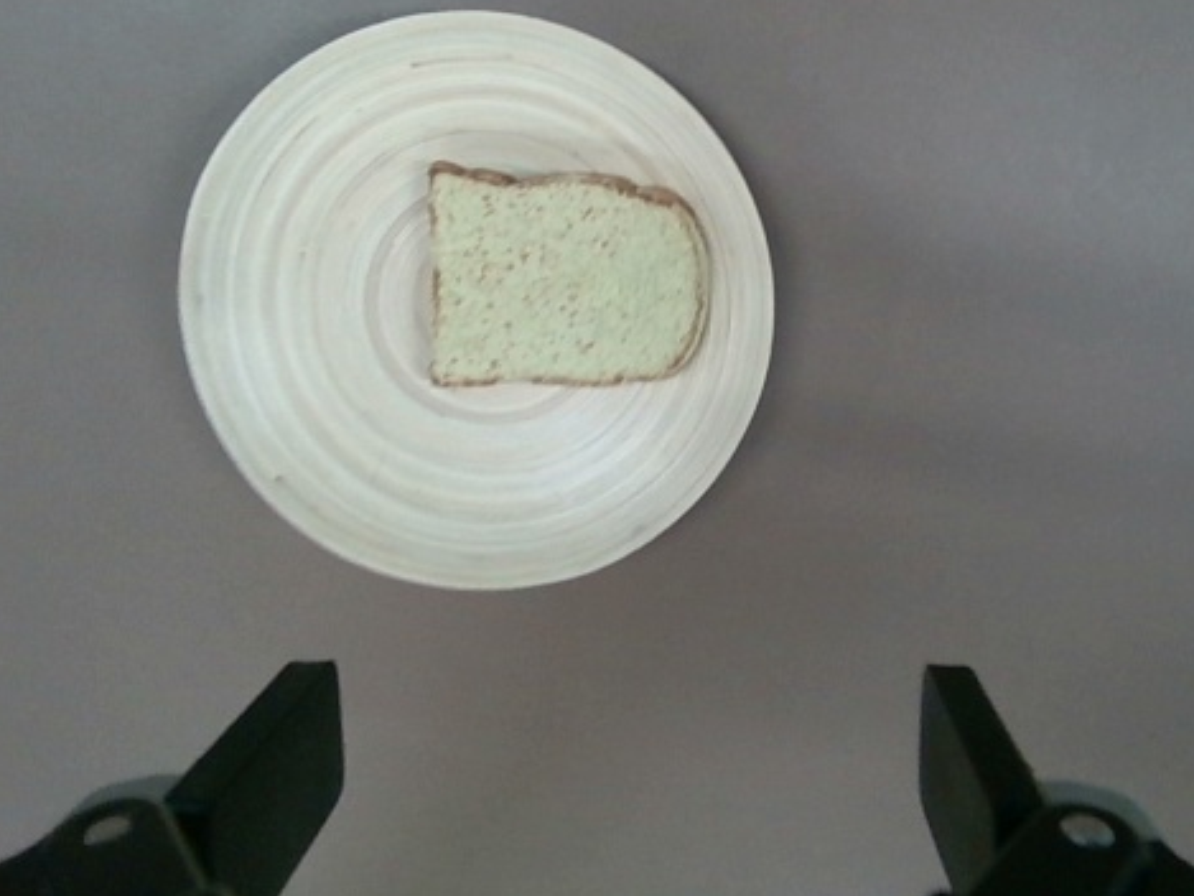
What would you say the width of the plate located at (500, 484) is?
30.4 cm
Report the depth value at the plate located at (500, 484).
55.4 cm
